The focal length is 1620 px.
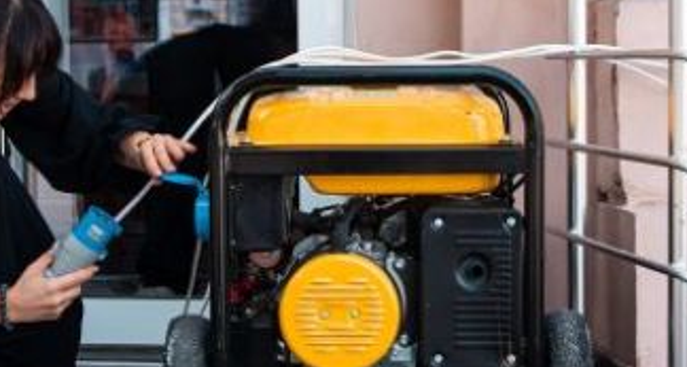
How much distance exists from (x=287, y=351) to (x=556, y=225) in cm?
144

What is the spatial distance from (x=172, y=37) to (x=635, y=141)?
156 centimetres

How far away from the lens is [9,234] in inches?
138

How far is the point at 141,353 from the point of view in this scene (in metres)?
4.79

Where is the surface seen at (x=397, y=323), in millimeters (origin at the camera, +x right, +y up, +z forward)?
(106, -273, 3172)

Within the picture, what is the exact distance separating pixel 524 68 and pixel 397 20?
0.43 metres

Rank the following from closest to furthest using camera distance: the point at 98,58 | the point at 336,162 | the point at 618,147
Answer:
the point at 336,162, the point at 618,147, the point at 98,58

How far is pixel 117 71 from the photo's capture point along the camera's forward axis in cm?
508

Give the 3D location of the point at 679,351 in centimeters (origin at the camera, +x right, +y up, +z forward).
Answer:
(70, -35, 338)

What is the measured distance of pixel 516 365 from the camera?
10.6 feet

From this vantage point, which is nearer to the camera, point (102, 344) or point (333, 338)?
point (333, 338)

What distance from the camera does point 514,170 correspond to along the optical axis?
315 cm

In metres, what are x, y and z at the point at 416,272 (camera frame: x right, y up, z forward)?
(0.15, -0.18, 3.23)

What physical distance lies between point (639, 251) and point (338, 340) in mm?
1273

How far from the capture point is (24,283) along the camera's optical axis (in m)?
3.26

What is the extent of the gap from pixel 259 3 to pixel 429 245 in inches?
76.1

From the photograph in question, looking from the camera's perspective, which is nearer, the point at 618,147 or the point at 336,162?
the point at 336,162

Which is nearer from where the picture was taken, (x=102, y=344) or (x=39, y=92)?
(x=39, y=92)

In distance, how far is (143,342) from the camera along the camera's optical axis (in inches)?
191

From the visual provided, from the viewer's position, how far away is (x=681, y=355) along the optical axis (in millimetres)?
3383

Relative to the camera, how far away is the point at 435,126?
3.15 meters

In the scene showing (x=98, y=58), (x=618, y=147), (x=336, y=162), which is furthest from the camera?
(x=98, y=58)

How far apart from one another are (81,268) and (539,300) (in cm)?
93
